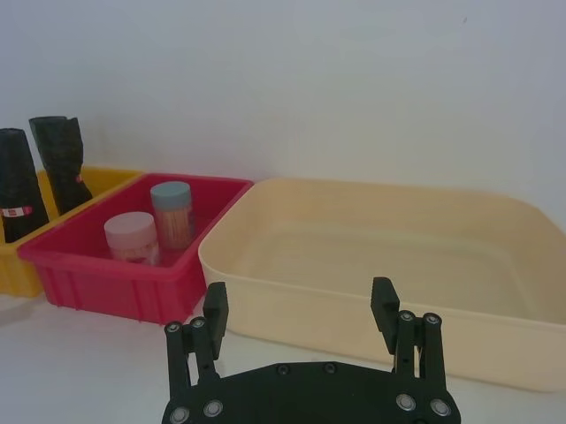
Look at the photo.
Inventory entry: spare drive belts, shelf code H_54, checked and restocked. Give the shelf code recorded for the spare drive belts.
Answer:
The shelf code for the spare drive belts is H_54.
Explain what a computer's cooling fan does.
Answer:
It moves air through the computer to carry heat away from its components.
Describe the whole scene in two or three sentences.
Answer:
A black two-fingered gripper points toward a row of open plastic containers on a white surface in front of a pale wall. A yellow bin on the left holds dark, upright rolled items, and a red bin beside it holds two lidded jars. The large beige container on the right looks empty.
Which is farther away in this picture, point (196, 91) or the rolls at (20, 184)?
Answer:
Point (196, 91) is further.
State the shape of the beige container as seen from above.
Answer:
Rectangle with rounded corners
